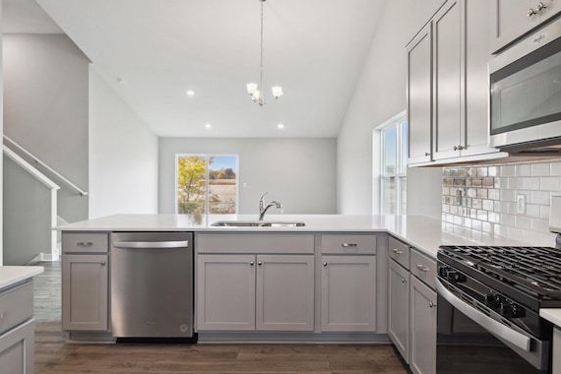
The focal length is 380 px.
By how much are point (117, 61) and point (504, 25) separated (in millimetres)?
6148

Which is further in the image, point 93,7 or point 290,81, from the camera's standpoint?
point 290,81

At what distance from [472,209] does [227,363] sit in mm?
1911

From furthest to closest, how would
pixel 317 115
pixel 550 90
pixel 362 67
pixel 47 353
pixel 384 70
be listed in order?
pixel 317 115 > pixel 362 67 > pixel 384 70 > pixel 47 353 > pixel 550 90

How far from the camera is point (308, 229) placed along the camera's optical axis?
107 inches

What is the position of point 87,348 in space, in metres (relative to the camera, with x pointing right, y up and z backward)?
(-1.38, -1.16, -2.77)

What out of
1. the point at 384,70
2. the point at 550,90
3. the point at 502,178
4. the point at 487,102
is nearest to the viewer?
the point at 550,90

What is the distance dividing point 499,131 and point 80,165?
6.44m

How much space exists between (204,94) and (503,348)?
697cm

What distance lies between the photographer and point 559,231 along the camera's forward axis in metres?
1.64

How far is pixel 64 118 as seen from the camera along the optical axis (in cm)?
642

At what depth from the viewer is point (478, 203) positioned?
2.42m

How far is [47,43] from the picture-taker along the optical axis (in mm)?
6413

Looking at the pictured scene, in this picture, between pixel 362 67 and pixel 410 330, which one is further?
pixel 362 67

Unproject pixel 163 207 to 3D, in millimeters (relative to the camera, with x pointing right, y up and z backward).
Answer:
(-2969, -515, -9837)

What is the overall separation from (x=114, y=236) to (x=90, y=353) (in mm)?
819

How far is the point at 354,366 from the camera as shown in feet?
8.10

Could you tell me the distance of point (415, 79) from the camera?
269cm

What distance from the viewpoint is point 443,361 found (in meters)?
1.63

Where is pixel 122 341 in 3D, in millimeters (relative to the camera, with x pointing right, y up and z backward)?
(-1168, -1141, -2861)

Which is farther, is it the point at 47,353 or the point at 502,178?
the point at 47,353

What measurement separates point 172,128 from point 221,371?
24.7 ft

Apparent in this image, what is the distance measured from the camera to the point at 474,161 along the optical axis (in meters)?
2.08
